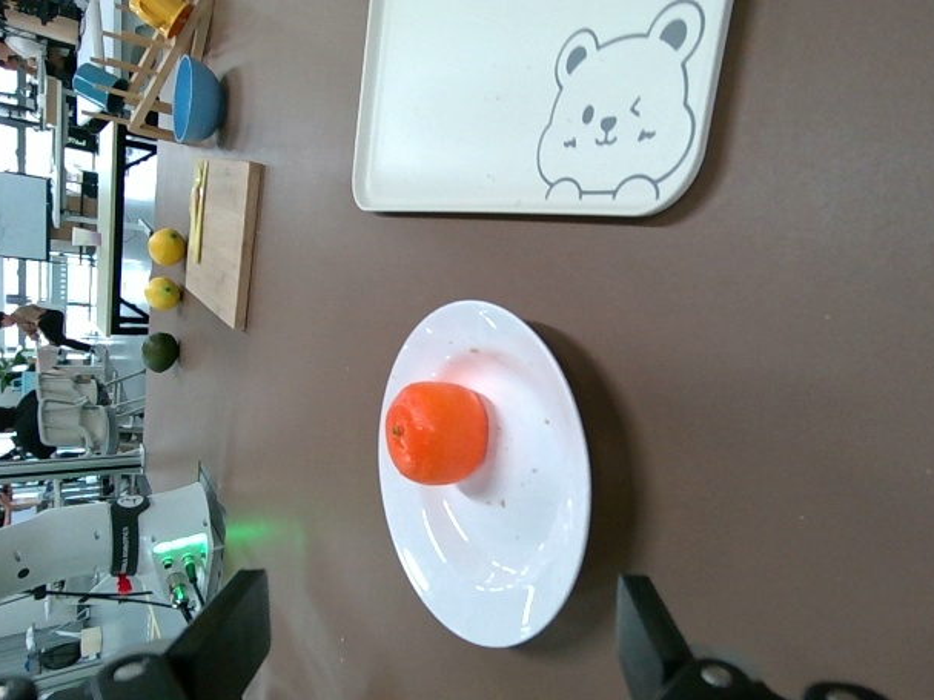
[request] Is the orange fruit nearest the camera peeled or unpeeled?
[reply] It is unpeeled, with its skin still on.
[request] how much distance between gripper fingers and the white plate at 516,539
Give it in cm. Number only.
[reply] 24.3
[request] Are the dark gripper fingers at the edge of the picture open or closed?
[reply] Open, spread wide apart
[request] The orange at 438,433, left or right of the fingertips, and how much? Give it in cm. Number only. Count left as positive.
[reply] 2.0
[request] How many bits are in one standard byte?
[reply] Eight bits
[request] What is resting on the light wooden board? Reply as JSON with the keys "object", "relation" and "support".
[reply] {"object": "yellow utensils", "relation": "on", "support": "wooden board"}
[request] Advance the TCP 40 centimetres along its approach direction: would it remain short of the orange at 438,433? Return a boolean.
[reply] false
